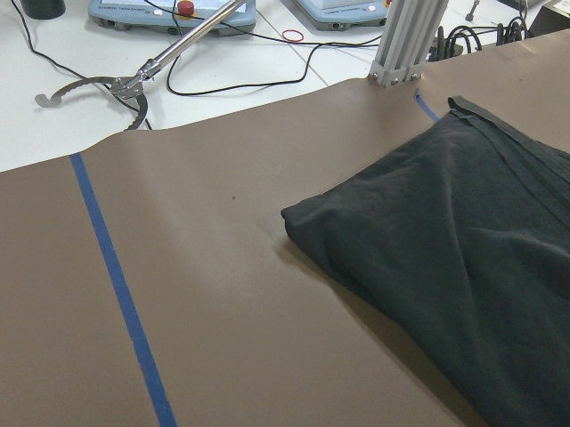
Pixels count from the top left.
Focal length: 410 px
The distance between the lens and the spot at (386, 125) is 488 mm.
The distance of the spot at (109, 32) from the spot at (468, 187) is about 661 mm.
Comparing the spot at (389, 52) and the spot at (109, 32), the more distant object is the spot at (109, 32).
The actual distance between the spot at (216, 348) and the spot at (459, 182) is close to 298 mm.
